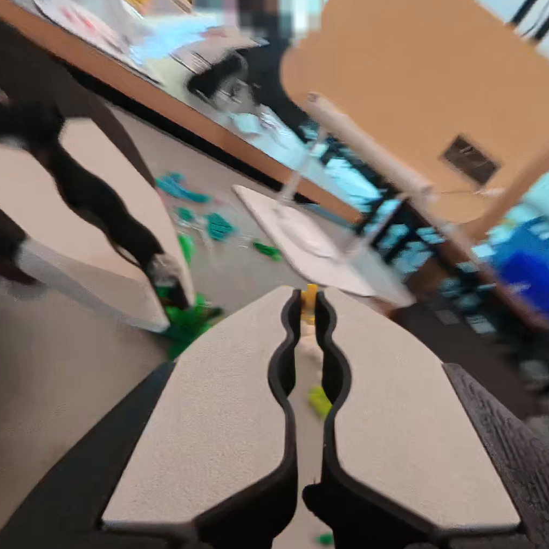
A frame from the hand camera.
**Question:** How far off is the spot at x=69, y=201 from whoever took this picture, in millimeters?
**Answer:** Maybe 196 millimeters.

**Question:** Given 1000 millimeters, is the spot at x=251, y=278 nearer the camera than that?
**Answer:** Yes

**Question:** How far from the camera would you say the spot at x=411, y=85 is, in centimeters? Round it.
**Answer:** Maybe 58 centimeters.

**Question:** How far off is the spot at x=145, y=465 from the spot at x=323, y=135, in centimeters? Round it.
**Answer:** 61 centimeters

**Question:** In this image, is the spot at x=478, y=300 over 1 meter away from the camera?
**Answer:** Yes

